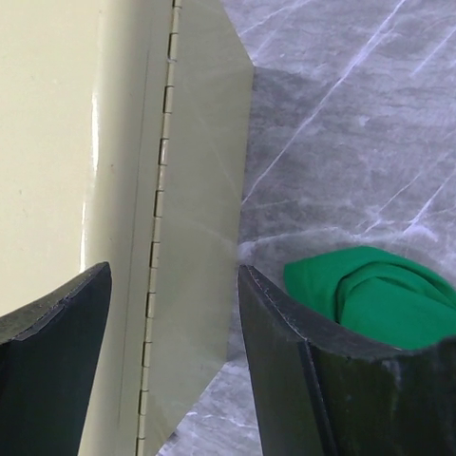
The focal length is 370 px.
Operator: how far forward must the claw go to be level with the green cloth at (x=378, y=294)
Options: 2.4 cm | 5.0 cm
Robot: 5.0 cm
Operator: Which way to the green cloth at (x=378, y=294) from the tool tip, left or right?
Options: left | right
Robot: right
